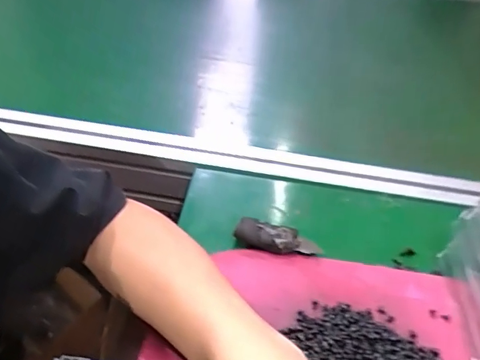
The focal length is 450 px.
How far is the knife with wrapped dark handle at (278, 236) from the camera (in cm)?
37.5
